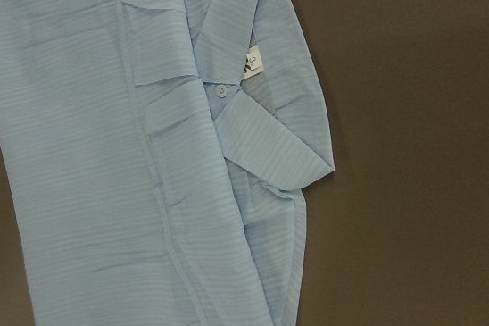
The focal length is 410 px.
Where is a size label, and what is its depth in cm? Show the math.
Location: (253, 65)
Edge pixels: (252, 76), (258, 46)
Apparent span = √((258 - 252)² + (76 - 46)²) = 31 px
Actual span ≈ 2.7 cm
Depth = focal length × actual span / apparent span = 410 × 2.7 / 31 = 35.7 cm
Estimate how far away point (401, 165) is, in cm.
32.1
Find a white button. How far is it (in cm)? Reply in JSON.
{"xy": [219, 89], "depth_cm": 38.7}
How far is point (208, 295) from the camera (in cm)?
36.5
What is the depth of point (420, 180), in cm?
31.5
